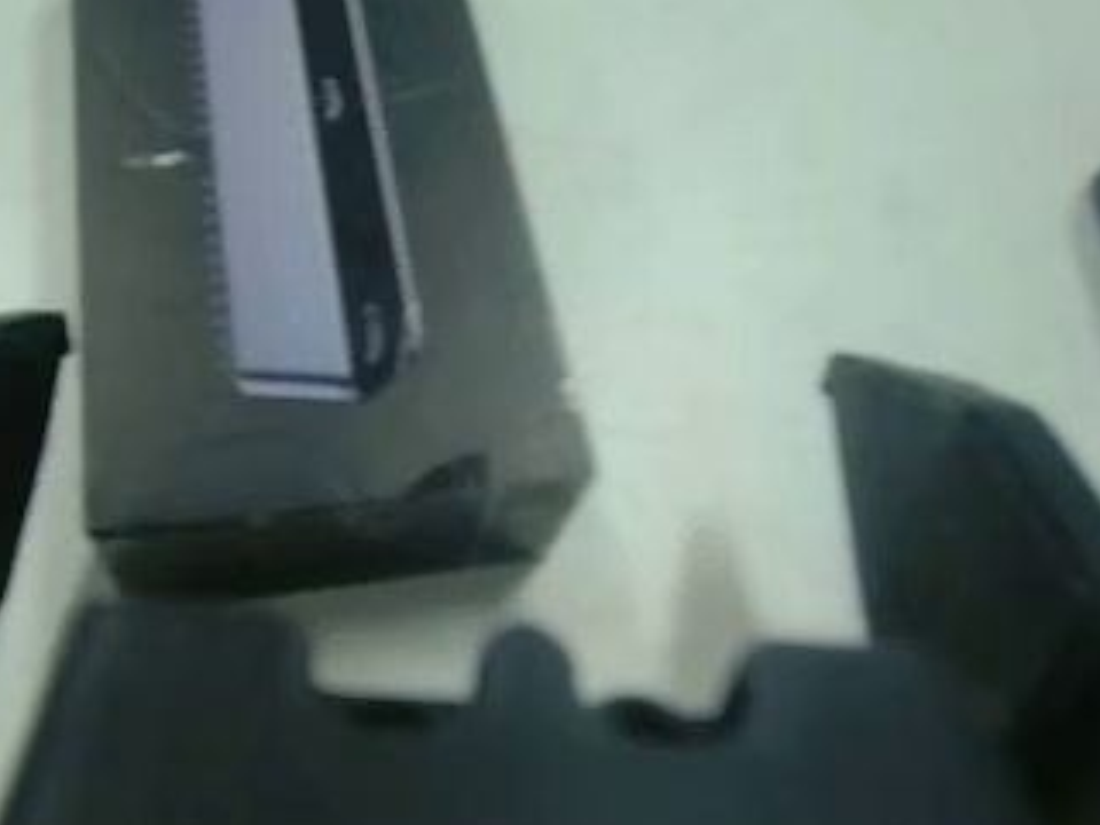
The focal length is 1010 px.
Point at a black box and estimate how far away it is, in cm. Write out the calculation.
Position in the image: (324, 372)
Edge pixels: (82, 216), (518, 198)
Span in the image = sqrt((518 - 82)^2 + (216 - 198)^2) = 436 px
True span: about 5.1 cm
Distance = focal length * true span / span in the image = 1010 * 5.1 / 436 = 11.8 cm
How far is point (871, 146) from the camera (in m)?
0.169
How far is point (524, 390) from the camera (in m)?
0.112
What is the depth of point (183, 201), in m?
0.119
